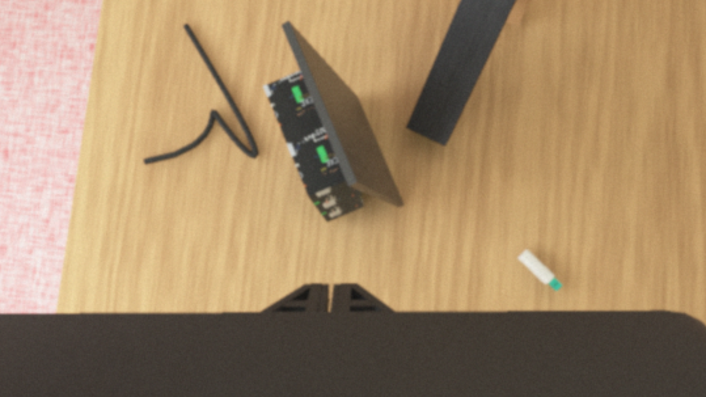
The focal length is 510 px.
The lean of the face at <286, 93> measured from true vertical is 90°.
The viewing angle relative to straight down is 11°.
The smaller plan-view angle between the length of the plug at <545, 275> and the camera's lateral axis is 46°.
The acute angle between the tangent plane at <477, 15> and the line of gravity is 55°.
